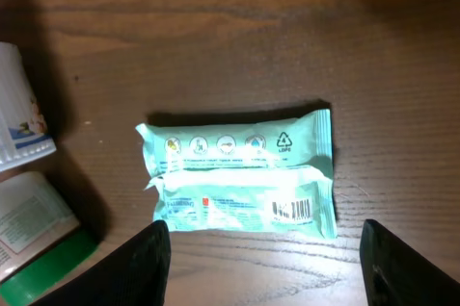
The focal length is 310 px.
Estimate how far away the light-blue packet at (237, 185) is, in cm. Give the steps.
Physical span ≈ 7.2 cm
Opposite edges: (233, 125), (240, 230)
Span in pixels = sqrt((240 - 233)^2 + (230 - 125)^2) = 105 px
Distance = focal length * physical span / span in pixels = 310 * 7.2 / 105 = 21.3 cm
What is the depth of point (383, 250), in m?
0.078
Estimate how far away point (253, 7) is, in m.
0.194
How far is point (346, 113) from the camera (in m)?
0.196
